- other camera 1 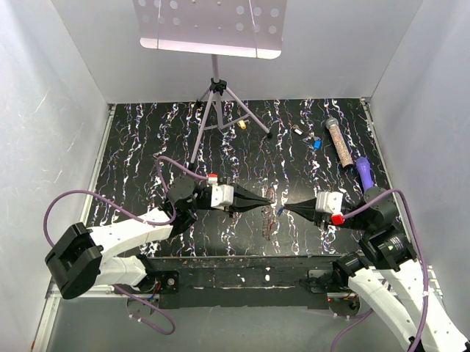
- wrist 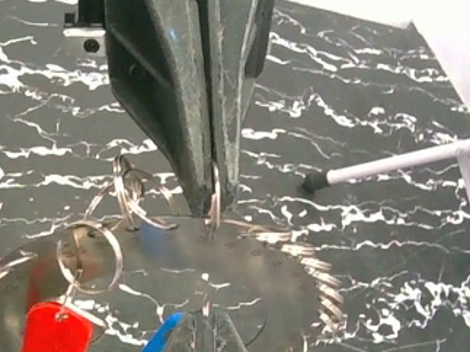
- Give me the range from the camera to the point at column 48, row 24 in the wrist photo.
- 633 mm
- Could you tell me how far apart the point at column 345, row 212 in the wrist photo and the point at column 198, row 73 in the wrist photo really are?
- 482 mm
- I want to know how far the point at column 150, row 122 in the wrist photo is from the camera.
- 197 mm
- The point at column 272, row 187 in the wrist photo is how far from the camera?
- 606 mm
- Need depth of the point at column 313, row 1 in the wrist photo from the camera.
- 921 mm
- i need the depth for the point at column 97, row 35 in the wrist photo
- 216 mm
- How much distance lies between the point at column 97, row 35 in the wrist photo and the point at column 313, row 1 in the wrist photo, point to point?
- 755 mm
